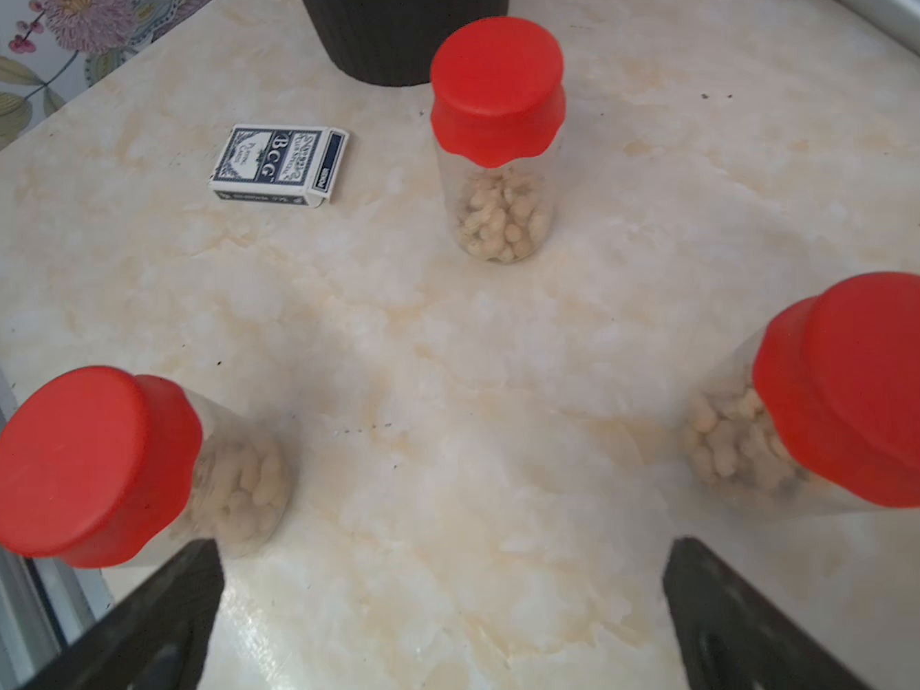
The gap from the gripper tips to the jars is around 149 mm.
